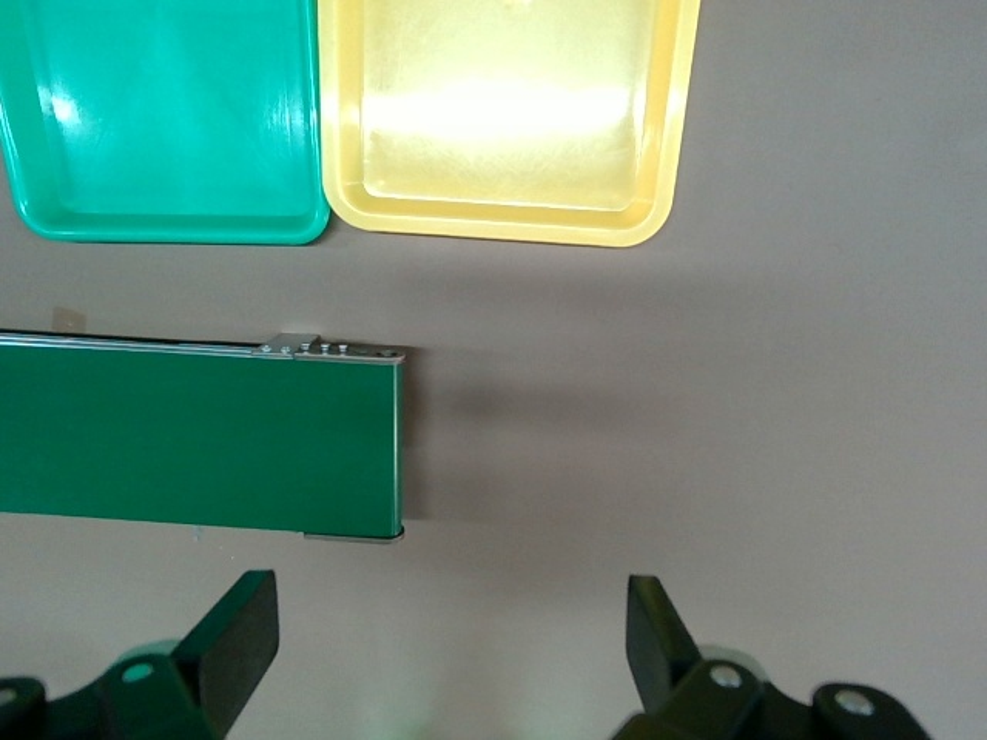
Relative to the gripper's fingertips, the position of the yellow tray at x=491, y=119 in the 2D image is higher.
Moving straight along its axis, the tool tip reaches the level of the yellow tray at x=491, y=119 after 12.7 in.
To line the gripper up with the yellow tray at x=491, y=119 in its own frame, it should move 0.4 in to the right and 8.6 in up.
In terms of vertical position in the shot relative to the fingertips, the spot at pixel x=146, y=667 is further down.
